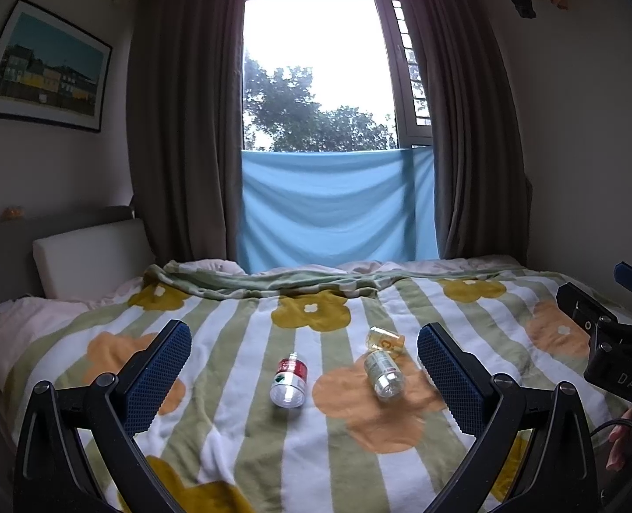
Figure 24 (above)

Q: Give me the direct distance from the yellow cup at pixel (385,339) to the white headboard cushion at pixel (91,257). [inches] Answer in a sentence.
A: A straight line from the yellow cup at pixel (385,339) to the white headboard cushion at pixel (91,257) would be 38.2 inches long.
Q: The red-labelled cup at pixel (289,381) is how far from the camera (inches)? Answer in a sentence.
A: Looking through the camera, the red-labelled cup at pixel (289,381) is about 16.8 inches away.
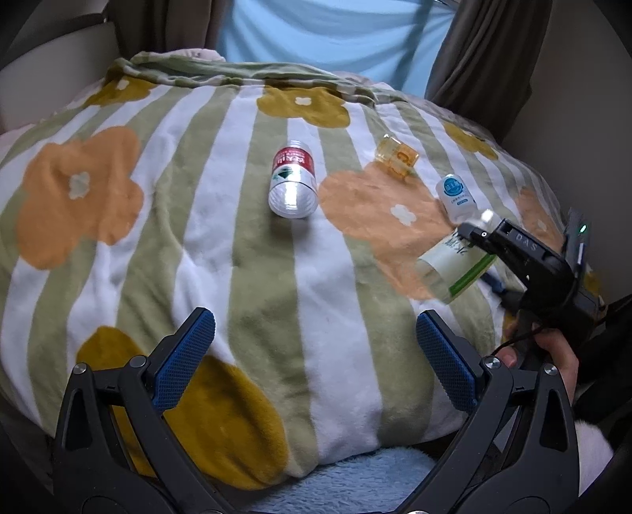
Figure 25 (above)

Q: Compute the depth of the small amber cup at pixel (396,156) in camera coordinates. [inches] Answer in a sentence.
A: Relative to the camera, the small amber cup at pixel (396,156) sits at a depth of 16.5 inches.
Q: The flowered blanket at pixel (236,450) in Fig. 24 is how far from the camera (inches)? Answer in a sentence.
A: The range from the camera to the flowered blanket at pixel (236,450) in Fig. 24 is 12.4 inches.
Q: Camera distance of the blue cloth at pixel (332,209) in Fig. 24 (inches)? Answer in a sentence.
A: Relative to the camera, the blue cloth at pixel (332,209) in Fig. 24 sits at a depth of 50.3 inches.
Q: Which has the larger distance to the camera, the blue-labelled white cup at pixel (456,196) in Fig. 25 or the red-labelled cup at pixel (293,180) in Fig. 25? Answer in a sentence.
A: Between the blue-labelled white cup at pixel (456,196) in Fig. 25 and the red-labelled cup at pixel (293,180) in Fig. 25, the greater distance from the camera belongs to the blue-labelled white cup.
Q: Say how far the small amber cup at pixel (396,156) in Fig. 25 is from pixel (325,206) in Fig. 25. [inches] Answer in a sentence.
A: Measured point to point, the small amber cup at pixel (396,156) in Fig. 25 and pixel (325,206) in Fig. 25 are 7.9 inches apart.
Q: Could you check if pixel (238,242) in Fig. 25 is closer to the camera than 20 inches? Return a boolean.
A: True
